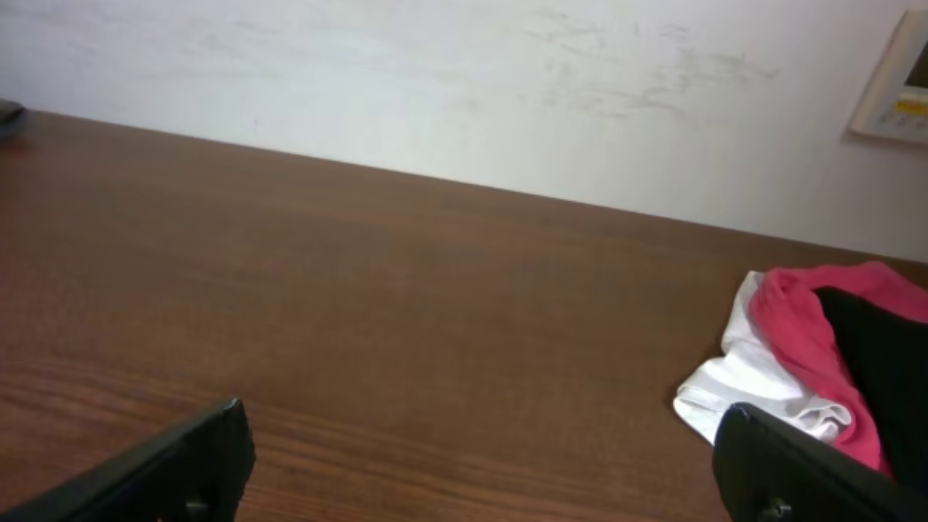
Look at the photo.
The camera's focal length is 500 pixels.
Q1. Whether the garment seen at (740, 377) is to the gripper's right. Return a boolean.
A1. true

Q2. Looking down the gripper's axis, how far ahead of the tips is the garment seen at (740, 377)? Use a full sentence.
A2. For the fingertips to be even with the garment seen at (740, 377), the arm must advance 0.218 metres.

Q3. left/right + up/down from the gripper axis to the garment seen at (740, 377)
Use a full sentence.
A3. The sideways and vertical offset from the gripper's axis to the garment seen at (740, 377) is 0.185 metres to the right and 0.169 metres down.

